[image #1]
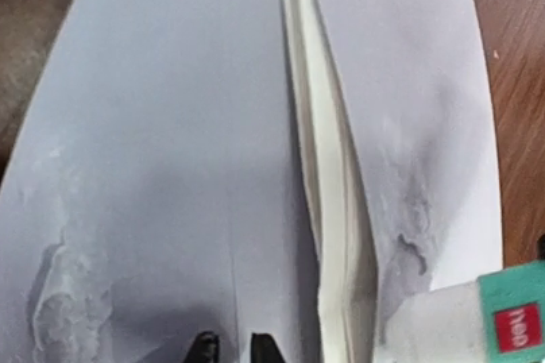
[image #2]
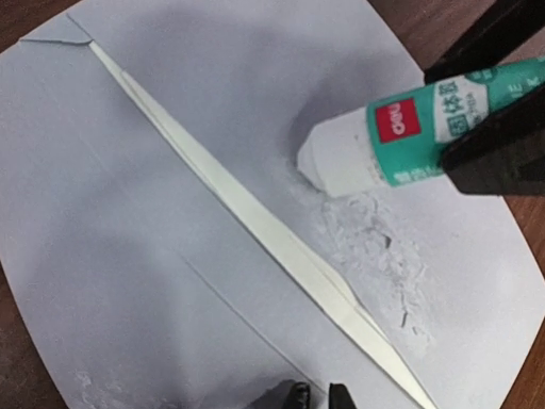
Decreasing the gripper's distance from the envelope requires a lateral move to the left.
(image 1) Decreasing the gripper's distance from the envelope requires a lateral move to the left.
